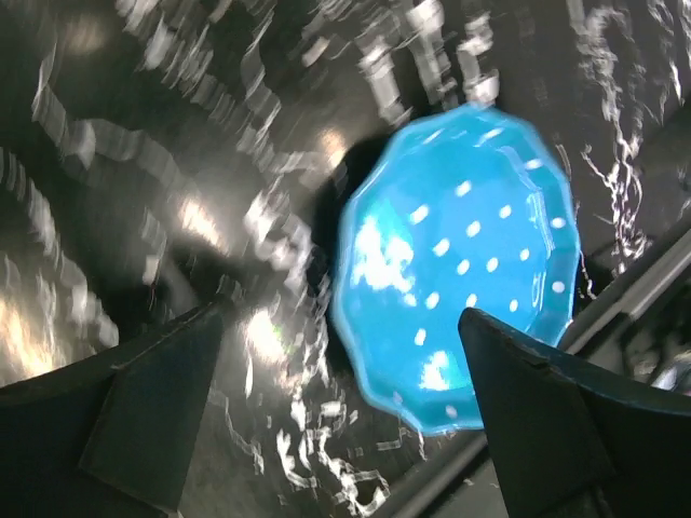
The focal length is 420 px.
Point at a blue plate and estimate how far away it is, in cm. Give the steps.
Position in the image: (459, 221)
Edges: (440, 432), (472, 106)
Apparent size = sqrt((472 - 440)**2 + (432 - 106)**2) = 328 px
Real size ~ 19.0 cm
Distance from the camera = focal length * real size / apparent size = 420 * 19.0 / 328 = 24.3 cm
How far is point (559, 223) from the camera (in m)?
0.294
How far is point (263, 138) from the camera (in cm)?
20.5
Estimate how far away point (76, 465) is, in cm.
6.8
